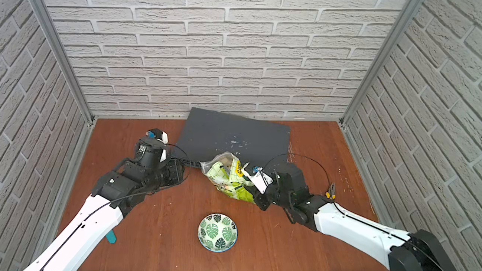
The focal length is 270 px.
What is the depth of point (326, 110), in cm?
124.1
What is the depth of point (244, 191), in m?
0.876
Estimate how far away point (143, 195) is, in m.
0.550
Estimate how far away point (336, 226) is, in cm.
56.7
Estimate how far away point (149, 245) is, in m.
0.876
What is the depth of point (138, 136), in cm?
117.1
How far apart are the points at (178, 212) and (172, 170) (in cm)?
33.6
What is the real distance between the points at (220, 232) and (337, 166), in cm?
55.5
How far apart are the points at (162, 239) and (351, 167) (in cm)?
78.0
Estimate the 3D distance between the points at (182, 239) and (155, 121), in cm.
56.2
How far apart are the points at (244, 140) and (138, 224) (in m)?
0.521
